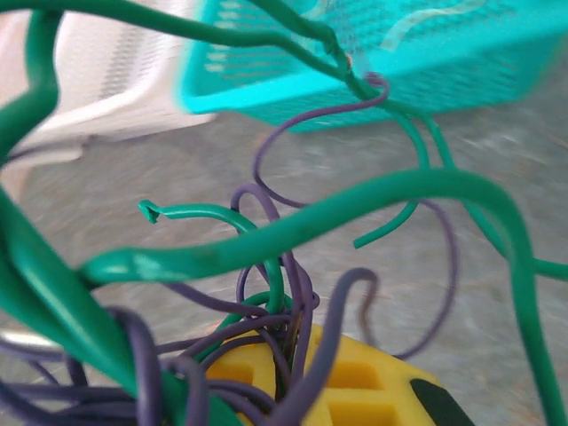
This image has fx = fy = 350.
Q: Give me the range from the camera to the spot at (221, 101).
A: around 8.9 inches
Q: How far does the camera sit from the spot at (319, 74)?
A: around 7.3 inches
Q: Where along the depth axis is the spot at (384, 169), counting from the camera?
A: around 10.4 inches
Q: What's the distance to the spot at (67, 124) from the camera position?
A: around 13.9 inches
Q: What's the range from the camera to the spot at (65, 177)?
A: around 21.5 inches
Q: I'd like the distance from the camera to the spot at (374, 241).
A: around 9.9 inches
Q: How far into the scene is the spot at (479, 355), counting from the camera?
A: around 7.8 inches
Q: How far is the spot at (65, 177) from the spot at (319, 74)?
A: around 20.3 inches
